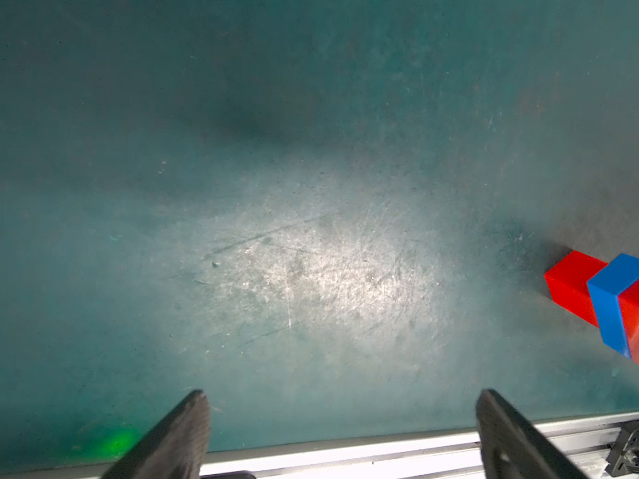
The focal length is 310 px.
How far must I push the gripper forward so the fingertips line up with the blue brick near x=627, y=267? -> 10.4 cm more.
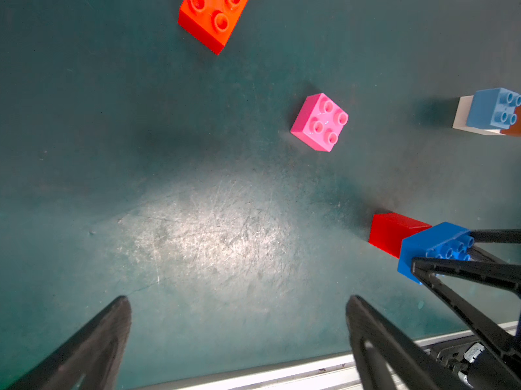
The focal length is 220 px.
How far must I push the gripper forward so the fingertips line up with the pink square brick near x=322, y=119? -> 11.1 cm more.
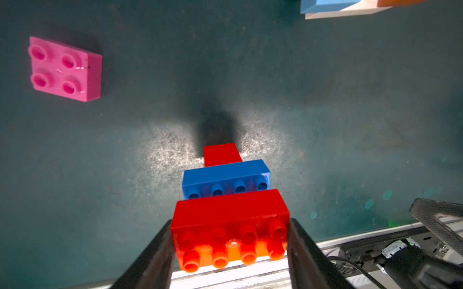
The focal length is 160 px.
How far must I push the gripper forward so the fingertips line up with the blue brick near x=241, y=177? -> 1.9 cm more.
